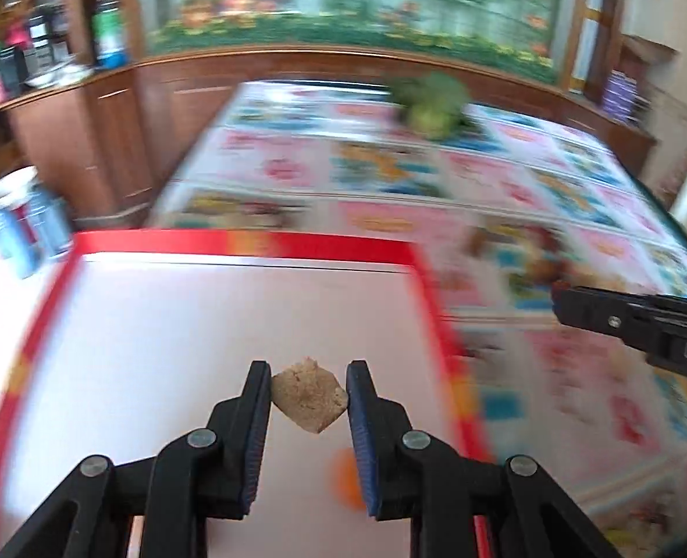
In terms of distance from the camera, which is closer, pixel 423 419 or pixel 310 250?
pixel 423 419

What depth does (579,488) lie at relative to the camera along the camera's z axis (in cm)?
16.0

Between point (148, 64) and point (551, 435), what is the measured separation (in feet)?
4.887

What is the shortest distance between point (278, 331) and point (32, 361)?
6.38 inches

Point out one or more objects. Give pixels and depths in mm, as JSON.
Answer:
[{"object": "colourful patterned tablecloth", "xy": [427, 174], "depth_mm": 399}, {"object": "red-rimmed white tray", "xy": [245, 243], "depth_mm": 242}, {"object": "tan chunk", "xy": [309, 396], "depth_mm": 111}]

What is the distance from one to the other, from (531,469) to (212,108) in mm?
1426

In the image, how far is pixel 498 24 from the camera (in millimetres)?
1082

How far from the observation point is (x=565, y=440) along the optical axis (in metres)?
0.185

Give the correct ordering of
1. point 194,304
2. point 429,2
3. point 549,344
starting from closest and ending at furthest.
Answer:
point 194,304, point 549,344, point 429,2

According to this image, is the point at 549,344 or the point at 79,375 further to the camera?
the point at 549,344

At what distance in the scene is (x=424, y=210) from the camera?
344 mm

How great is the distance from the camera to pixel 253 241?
0.242 meters

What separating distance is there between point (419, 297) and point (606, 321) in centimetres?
13.7

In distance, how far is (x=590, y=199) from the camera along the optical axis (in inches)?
16.89

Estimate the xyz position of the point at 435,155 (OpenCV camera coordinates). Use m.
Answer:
(0.123, -0.161, 0.440)

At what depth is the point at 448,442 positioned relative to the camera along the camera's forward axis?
17.8 centimetres

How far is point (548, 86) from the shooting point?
3.877ft

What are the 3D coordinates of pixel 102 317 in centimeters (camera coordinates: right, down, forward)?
(-15.9, 2.6, 19.8)
